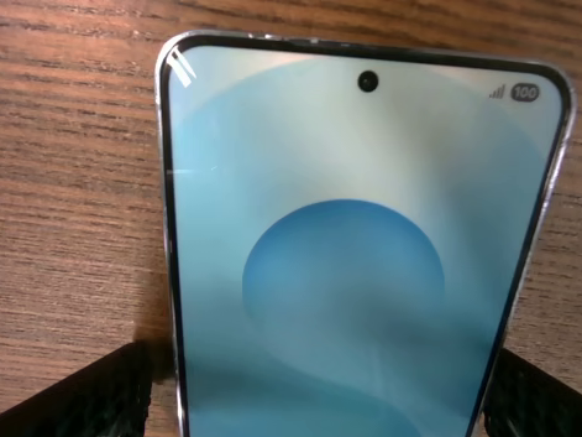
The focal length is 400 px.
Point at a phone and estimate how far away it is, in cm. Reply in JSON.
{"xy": [361, 156], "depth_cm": 7.2}
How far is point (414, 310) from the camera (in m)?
0.083
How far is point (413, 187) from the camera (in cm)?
7.4
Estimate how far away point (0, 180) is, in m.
0.080
